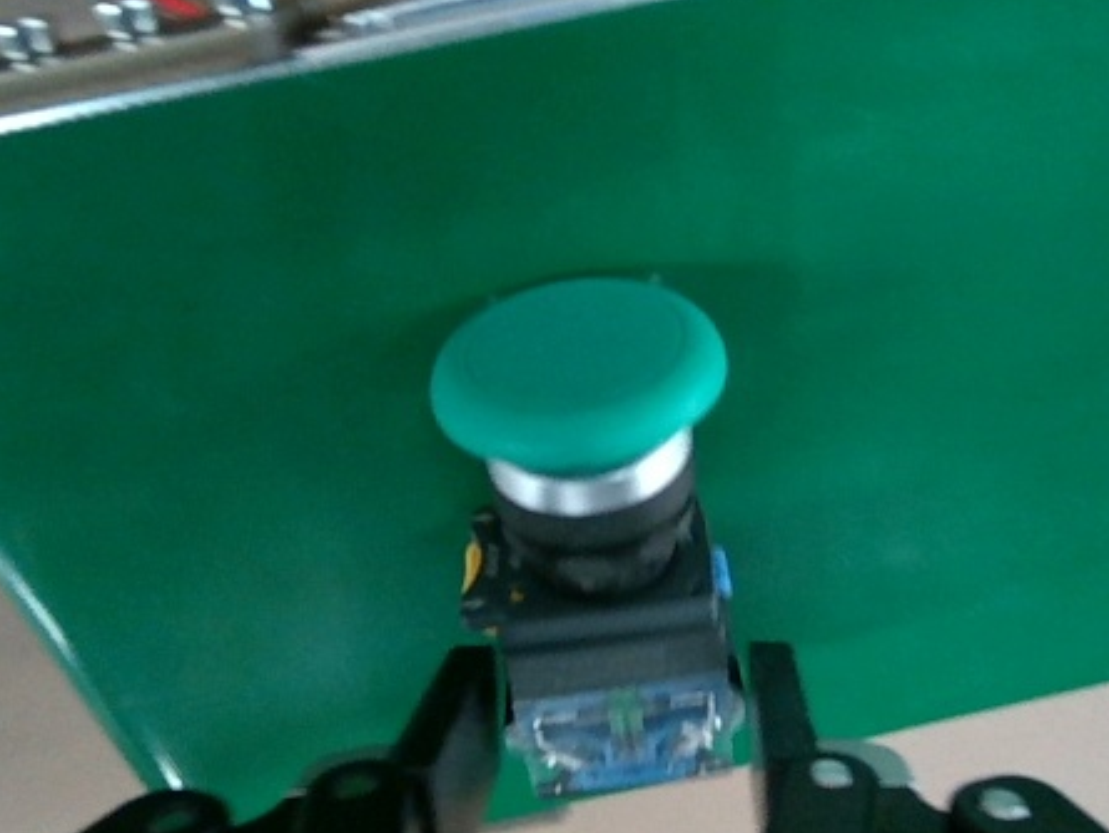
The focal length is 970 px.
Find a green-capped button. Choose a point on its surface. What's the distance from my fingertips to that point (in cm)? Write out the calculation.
Where the fingertips would meet: at (622, 698), depth: about 16.4 cm
Green-capped button: at (579, 372), depth: about 12.6 cm
Forward = object depth - fingertip depth = 12.6 - 16.4 = -3.8 cm
Right of the fingertips: about -0.3 cm
Down from the fingertips: about -5.7 cm
Distance = sqrt(forward^2 + right^2 + down^2) = sqrt((-3.8)^2 + (-0.3)^2 + (-5.7)^2) = 6.9 cm
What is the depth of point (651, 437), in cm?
12.4
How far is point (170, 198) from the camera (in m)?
0.13
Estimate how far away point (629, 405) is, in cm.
12.2
